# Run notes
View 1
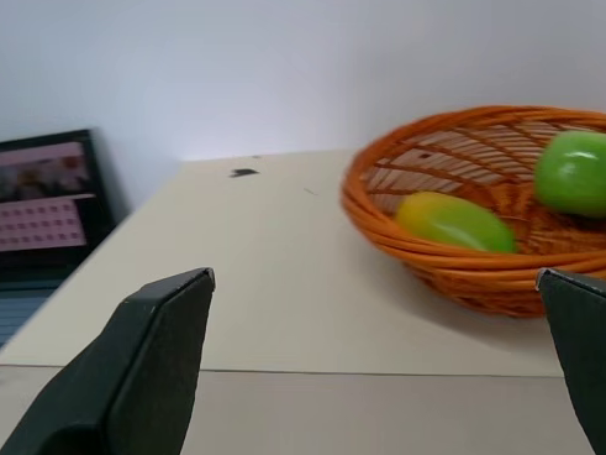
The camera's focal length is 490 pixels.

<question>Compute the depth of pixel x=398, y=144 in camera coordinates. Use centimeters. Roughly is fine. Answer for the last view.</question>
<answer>About 46 centimetres</answer>
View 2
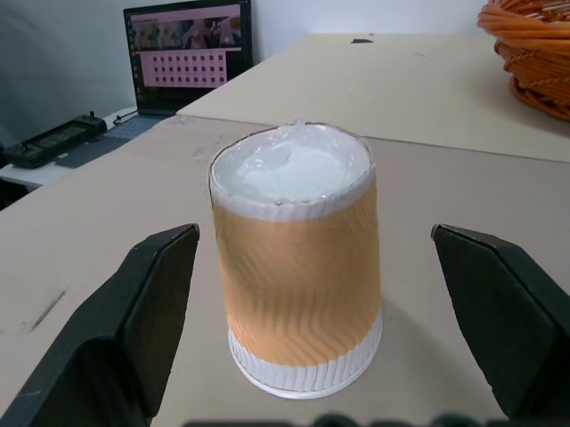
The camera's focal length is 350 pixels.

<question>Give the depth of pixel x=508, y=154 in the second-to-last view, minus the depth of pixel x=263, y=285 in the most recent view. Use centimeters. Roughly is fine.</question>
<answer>36 centimetres</answer>
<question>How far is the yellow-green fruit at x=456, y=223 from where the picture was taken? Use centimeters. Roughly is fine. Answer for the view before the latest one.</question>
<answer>About 33 centimetres</answer>
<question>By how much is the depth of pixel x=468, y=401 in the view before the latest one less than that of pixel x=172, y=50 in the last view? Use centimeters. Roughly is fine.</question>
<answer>48 centimetres</answer>
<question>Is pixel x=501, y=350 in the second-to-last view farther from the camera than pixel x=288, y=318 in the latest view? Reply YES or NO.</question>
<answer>YES</answer>
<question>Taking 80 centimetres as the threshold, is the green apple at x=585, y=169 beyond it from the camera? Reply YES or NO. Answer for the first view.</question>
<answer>NO</answer>
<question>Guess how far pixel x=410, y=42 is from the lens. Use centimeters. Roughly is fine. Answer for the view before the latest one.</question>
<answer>About 56 centimetres</answer>
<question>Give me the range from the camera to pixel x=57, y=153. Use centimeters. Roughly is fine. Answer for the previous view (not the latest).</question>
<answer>About 72 centimetres</answer>
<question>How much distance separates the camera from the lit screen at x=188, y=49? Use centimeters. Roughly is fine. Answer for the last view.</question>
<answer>About 74 centimetres</answer>
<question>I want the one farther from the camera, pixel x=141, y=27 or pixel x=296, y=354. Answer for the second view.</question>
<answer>Pixel x=141, y=27</answer>
